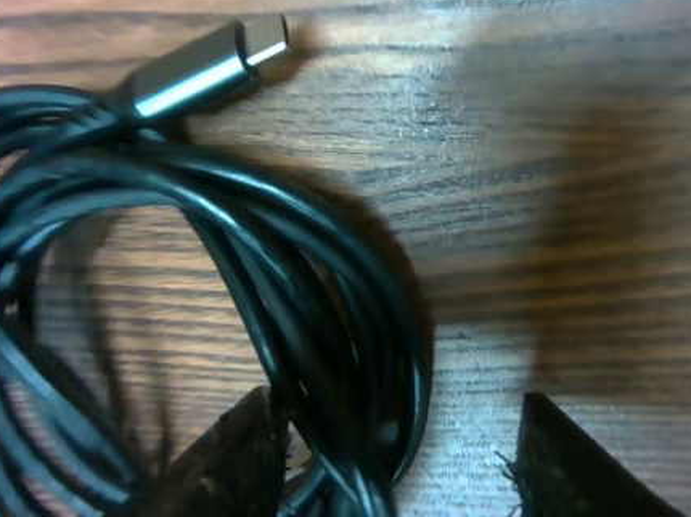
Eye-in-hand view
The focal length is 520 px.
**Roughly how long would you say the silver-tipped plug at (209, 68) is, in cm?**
Roughly 3.4cm at its longest.

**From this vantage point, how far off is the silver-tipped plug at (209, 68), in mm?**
I'd estimate 93mm.

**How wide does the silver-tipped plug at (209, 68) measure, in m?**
Approximately 0.011m.

